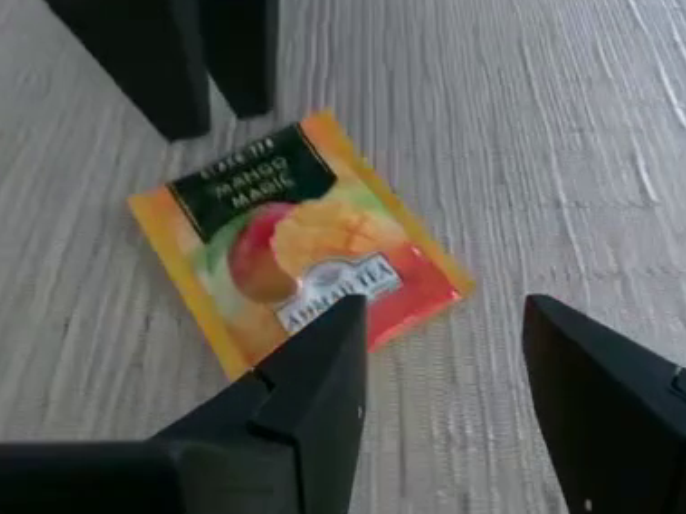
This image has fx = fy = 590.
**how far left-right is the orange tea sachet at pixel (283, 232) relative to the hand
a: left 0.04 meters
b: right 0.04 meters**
a: left 0.04 meters

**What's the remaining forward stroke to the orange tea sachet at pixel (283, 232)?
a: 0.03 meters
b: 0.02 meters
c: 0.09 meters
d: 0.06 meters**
d: 0.06 meters

